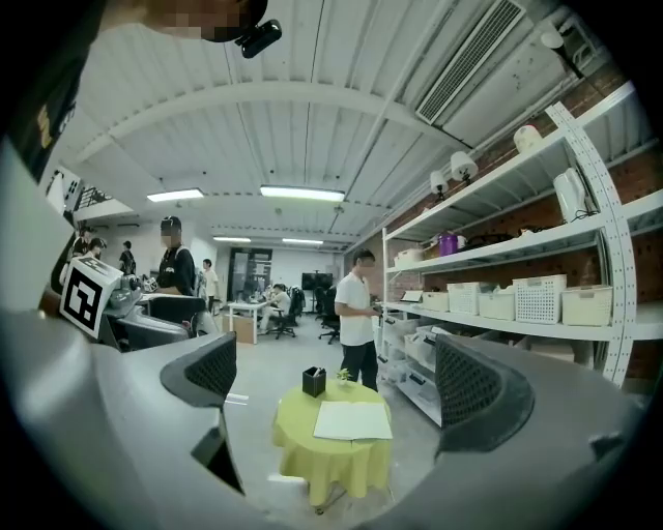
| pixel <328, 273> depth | 588.3 centimeters |
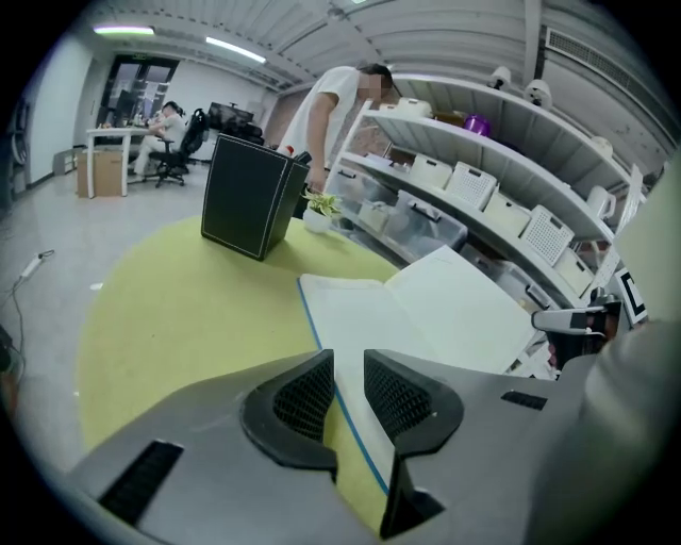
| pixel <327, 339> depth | 13.5 centimeters |
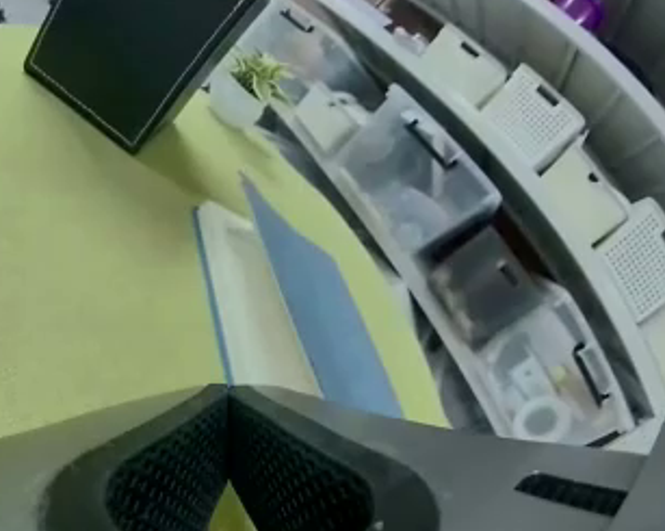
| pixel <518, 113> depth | 92.8 centimeters |
